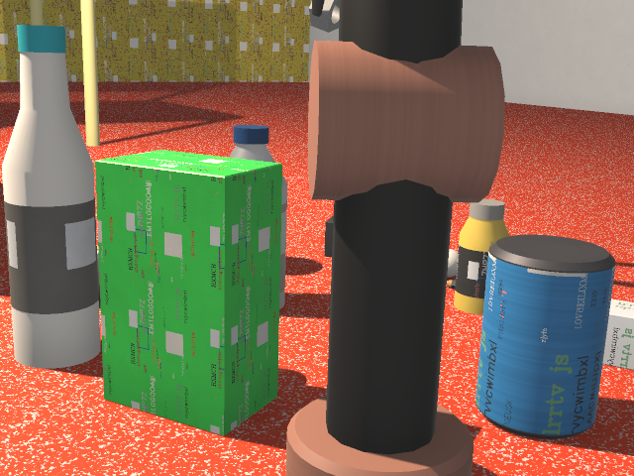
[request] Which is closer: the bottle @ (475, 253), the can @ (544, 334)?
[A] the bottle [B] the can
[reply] B
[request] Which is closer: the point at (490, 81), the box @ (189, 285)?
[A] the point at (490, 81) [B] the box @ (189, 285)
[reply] A
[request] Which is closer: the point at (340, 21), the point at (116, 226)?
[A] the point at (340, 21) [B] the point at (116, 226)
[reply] A
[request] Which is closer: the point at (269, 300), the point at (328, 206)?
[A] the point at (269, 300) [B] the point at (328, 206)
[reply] A
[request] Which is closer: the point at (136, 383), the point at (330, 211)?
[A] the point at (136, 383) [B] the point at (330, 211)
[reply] A
